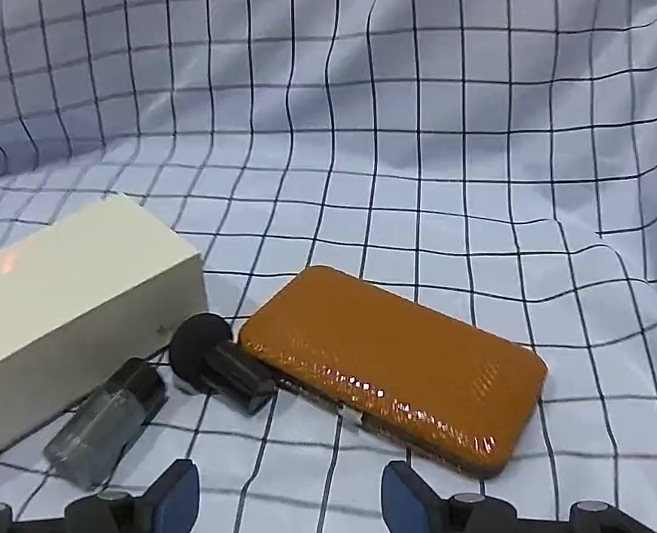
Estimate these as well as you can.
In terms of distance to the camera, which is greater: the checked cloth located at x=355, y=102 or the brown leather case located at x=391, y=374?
checked cloth
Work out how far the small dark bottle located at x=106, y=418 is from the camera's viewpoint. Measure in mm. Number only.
239
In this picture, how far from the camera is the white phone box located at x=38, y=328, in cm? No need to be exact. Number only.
24
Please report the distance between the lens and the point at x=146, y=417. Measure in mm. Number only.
266
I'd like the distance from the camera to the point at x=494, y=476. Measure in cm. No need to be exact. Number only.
23
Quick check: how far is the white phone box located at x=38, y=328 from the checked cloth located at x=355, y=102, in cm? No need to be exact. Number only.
29
